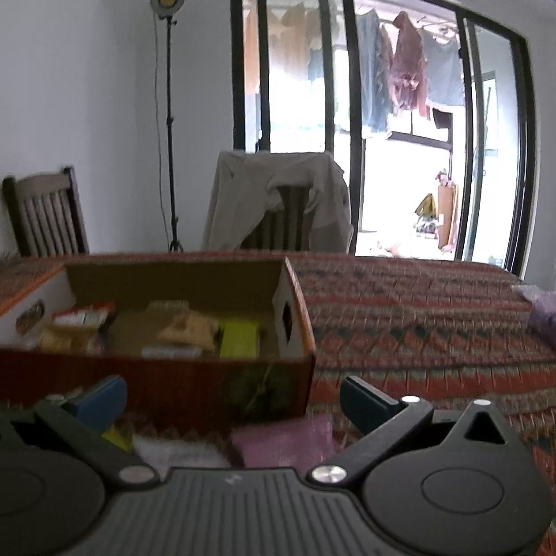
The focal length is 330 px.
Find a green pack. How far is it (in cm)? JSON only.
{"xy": [240, 338], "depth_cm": 34.4}
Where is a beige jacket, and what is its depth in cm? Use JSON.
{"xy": [278, 203], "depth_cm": 116.0}
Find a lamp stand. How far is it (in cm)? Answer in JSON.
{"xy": [170, 128], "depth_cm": 156.1}
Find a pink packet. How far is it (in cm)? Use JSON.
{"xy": [280, 441], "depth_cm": 21.6}
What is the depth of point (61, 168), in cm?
107.5
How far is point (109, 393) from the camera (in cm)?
10.8
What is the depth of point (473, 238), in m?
1.93
